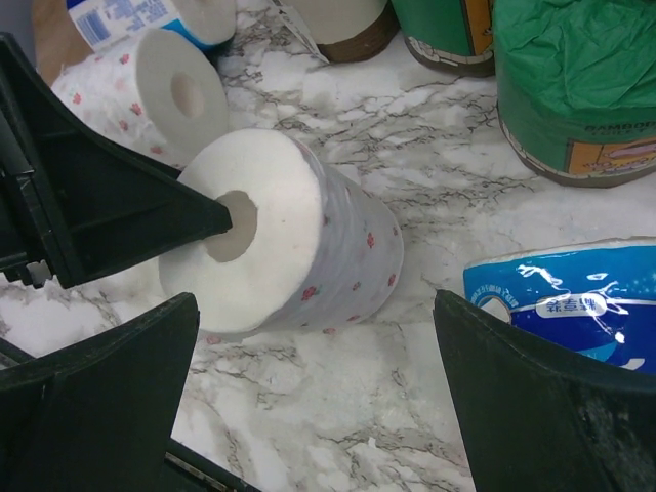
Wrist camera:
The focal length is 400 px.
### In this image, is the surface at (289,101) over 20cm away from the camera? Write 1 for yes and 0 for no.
1

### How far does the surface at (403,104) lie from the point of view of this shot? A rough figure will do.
about 32cm

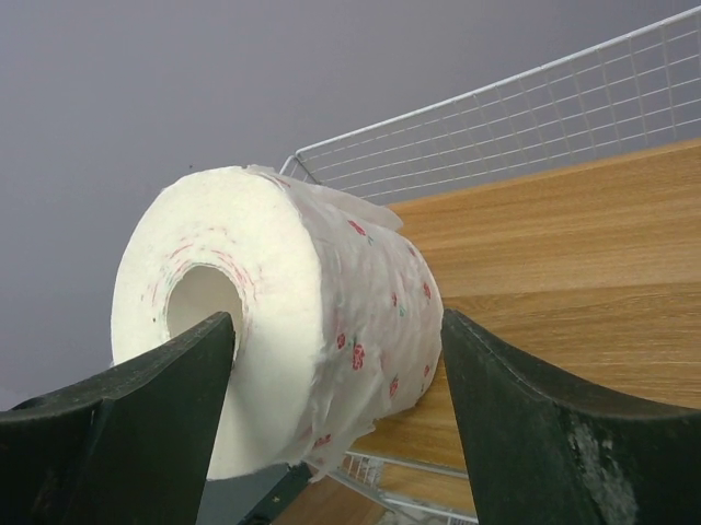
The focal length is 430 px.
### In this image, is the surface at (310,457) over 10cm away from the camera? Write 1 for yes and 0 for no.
1

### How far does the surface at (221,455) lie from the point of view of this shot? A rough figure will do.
about 15cm

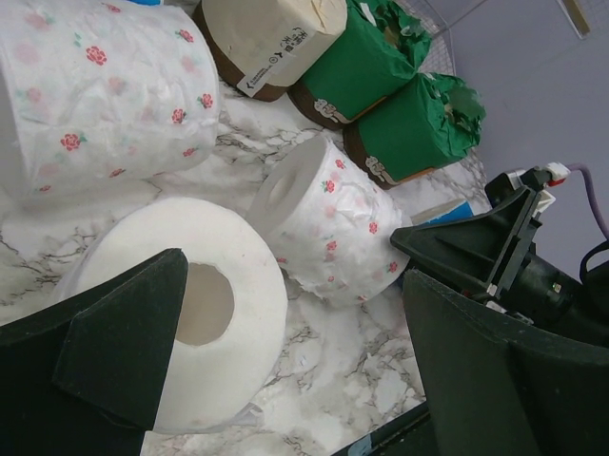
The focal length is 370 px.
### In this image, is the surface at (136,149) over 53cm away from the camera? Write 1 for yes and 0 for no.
0

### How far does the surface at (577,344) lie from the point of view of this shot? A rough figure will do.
about 7cm

